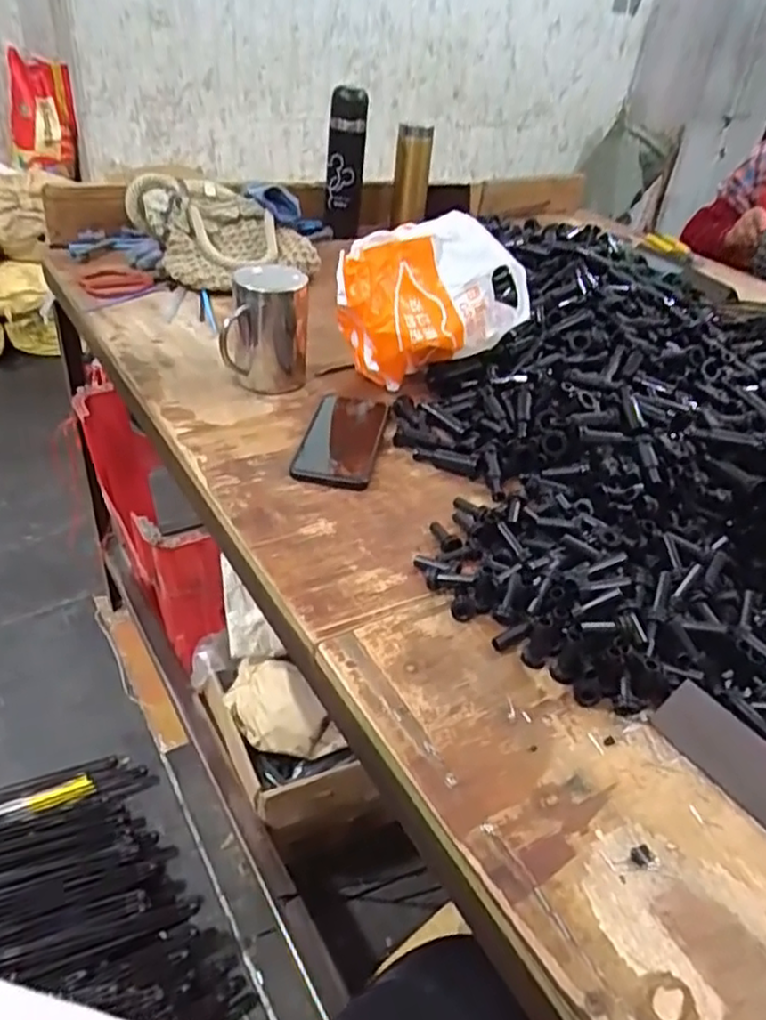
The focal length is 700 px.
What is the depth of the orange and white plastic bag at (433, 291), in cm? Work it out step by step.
Opposite edges: (344, 339), (518, 261)
True size ~ 21.1 cm
Apparent size = sqrt((518 - 344)**2 + (339 - 261)**2) = 191 px
Depth = focal length * true size / apparent size = 700 * 21.1 / 191 = 77.3 cm
